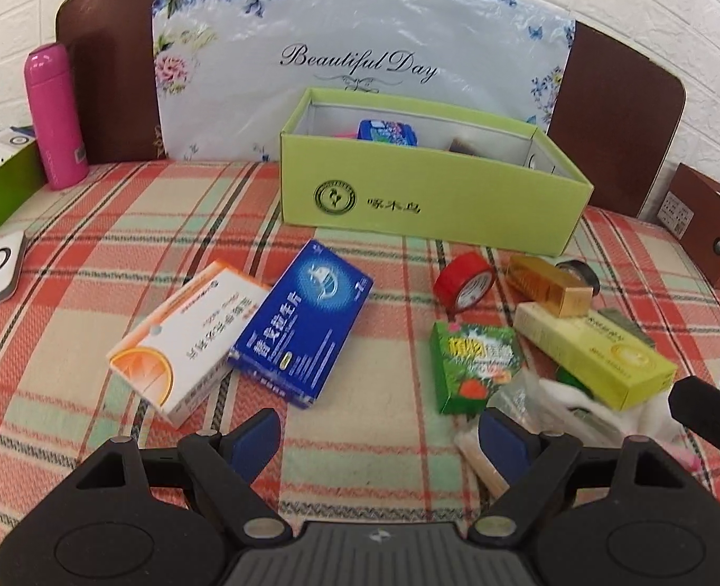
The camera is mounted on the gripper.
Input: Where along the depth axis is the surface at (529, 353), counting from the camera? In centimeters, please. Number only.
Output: 27.3
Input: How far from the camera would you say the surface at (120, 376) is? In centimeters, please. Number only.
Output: 20.3
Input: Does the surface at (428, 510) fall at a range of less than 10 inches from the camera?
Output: yes
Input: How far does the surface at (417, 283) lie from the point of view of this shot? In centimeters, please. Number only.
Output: 31.4
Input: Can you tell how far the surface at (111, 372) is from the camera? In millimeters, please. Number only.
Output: 222
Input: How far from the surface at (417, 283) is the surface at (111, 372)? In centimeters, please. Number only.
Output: 24.0
